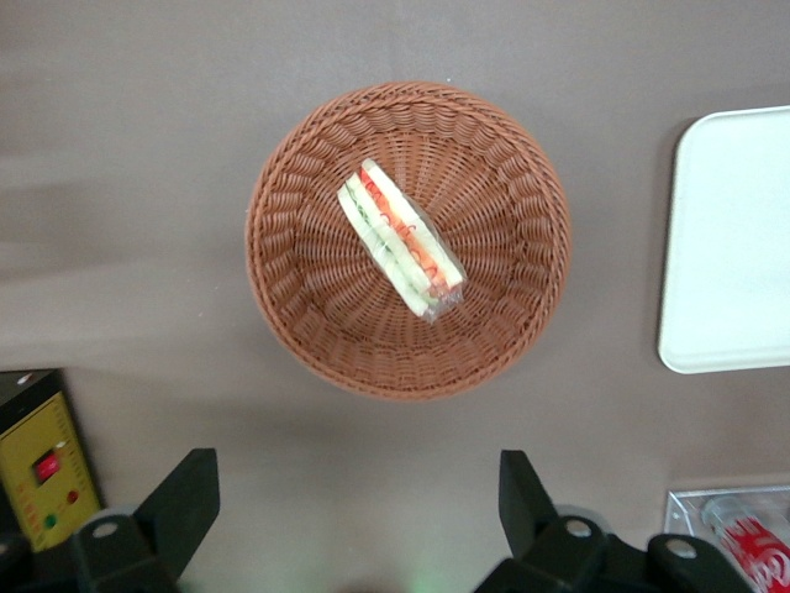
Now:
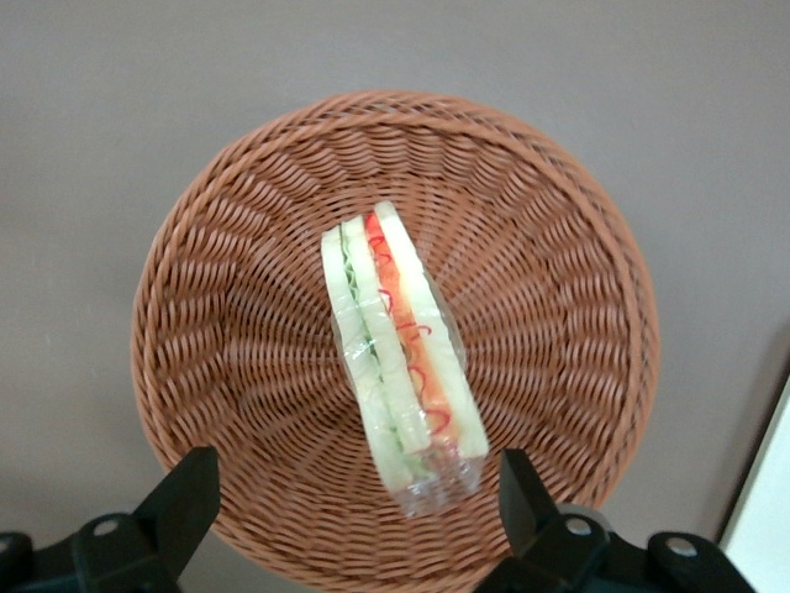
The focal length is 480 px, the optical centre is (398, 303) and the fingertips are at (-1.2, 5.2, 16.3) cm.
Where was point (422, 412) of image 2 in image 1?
[422, 271]
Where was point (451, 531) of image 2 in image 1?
[479, 345]
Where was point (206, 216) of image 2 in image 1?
[268, 207]
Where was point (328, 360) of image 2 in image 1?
[368, 267]
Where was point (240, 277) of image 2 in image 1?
[297, 236]
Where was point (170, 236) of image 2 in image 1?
[253, 225]
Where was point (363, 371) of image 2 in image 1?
[386, 261]
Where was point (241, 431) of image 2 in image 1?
[332, 329]
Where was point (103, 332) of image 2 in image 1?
[229, 298]
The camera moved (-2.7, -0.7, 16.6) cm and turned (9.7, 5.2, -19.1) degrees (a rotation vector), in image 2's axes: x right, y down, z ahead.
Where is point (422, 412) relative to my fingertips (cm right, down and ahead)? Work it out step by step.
Same point in image 1: (422, 271)
Lens distortion: small
With the camera's turn undone = (422, 271) rotated by (-9.7, -5.2, 19.1) degrees = (375, 353)
Parallax in y = 353 - 412 = -59 px
Pixels from centre = 353 - 303 = 50 px
Depth = (focal length * move down - pixels from centre * move ahead) / parallax = (480 * (-0.7) - 50 * 16.6) / (-59) = (-336 - 830) / (-59) = -1166 / (-59) = 19.8 cm
Right of the camera = (x - centre x) * depth / focal length = (422 - 398) * 19.8 / 480 = 1.0 cm
Down from the camera = (y - centre y) * depth / focal length = (412 - 303) * 19.8 / 480 = 4.5 cm
Offset = (right, down, depth) - fingertips = (1.0, 4.5, 19.8) - (-1.2, 5.2, 16.3) = (2.2, -0.7, 3.5) cm
Between the fingers? no
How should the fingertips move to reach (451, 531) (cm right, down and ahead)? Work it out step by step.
Same point in image 1: (479, 345)
Lens distortion: small
With the camera's turn undone = (479, 345) rotated by (-9.7, -5.2, 19.1) degrees = (405, 445)
Parallax in y = 445 - 531 = -86 px
Pixels from centre = 445 - 303 = 142 px
Depth = (focal length * move down - pixels from centre * move ahead) / parallax = (480 * (-0.7) - 142 * 16.6) / (-86) = (-336 - 2357.2) / (-86) = -2693.2 / (-86) = 31.3 cm
Right of the camera: about 3.5 cm
Down from the camera: about 15.1 cm
Offset = (right, down, depth) - fingertips = (3.5, 15.1, 31.3) - (-1.2, 5.2, 16.3) = (4.7, 9.9, 15.0) cm
Between the fingers? no
